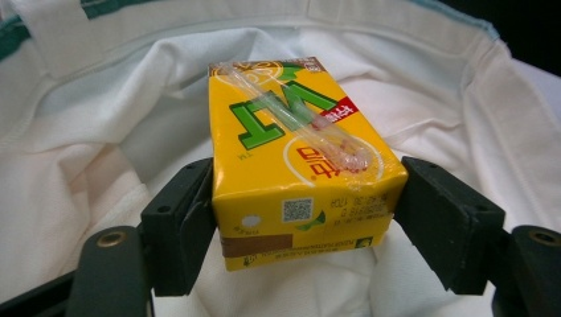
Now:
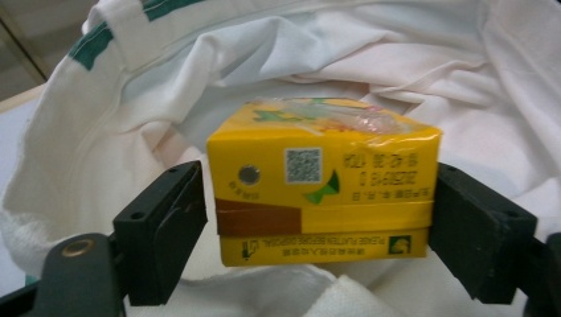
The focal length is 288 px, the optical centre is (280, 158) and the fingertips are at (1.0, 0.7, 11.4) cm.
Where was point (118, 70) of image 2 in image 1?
[36, 77]
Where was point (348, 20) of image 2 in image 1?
[333, 45]
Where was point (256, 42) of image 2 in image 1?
[226, 55]
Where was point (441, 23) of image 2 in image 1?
[428, 71]
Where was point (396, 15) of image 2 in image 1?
[384, 51]
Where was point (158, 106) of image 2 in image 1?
[88, 126]
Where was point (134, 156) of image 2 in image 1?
[46, 188]
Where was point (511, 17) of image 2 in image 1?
[493, 92]
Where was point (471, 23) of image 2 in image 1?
[455, 80]
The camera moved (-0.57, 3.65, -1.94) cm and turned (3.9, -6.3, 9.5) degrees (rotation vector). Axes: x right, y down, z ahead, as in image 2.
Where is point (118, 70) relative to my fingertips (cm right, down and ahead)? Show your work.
Same point in image 1: (36, 77)
Lens distortion: small
With the camera's turn undone = (36, 77) rotated by (-3.9, 6.3, -9.5) degrees = (81, 138)
Parallax in y = 138 − 70 = 68 px
Pixels from centre = 138 − 158 = -20 px
Depth = (focal length × move down − pixels from centre × move ahead) / parallax = (288 × 3.65 − (-20) × (-1.94)) / 68 = (1051.2 − 38.8) / 68 = 1012.4 / 68 = 14.9 cm
Right of the camera = (x − centre x) × depth / focal length = (118 − 280) × 14.9 / 288 = -8.4 cm
Down from the camera = (y − centre y) × depth / focal length = (70 − 158) × 14.9 / 288 = -4.6 cm
Offset = (right, down, depth) − fingertips = (-8.4, -4.6, 14.9) − (1.0, 0.7, 11.4) = (-9.4, -5.3, 3.5) cm
Would closing now pinch that exact spot? no
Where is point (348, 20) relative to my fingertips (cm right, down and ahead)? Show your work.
Same point in image 1: (333, 45)
Lens distortion: small
With the camera's turn undone = (333, 45) rotated by (-3.9, 6.3, -9.5) degrees = (347, 55)
Parallax in y = 55 − 20 = 35 px
Pixels from centre = 55 − 158 = -103 px
Depth = (focal length × move down − pixels from centre × move ahead) / parallax = (288 × 3.65 − (-103) × (-1.94)) / 35 = (1051.2 − 199.82) / 35 = 851.38 / 35 = 24.3 cm
Right of the camera ≈ 5.8 cm
Down from the camera ≈ -11.8 cm
Offset = (right, down, depth) − fingertips = (5.8, -11.8, 24.3) − (1.0, 0.7, 11.4) = (4.8, -12.5, 12.9) cm
Would closing now pinch that exact spot? no
